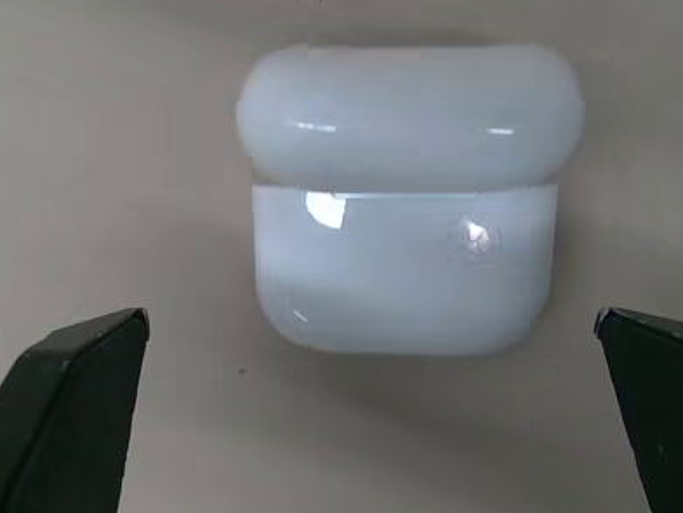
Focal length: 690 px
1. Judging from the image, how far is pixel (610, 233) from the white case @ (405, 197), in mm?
38
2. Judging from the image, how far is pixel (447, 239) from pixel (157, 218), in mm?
51
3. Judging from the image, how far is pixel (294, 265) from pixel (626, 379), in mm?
50
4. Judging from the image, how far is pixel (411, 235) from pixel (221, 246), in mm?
35
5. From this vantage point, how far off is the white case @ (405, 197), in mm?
103
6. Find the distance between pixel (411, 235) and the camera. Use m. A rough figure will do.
0.10
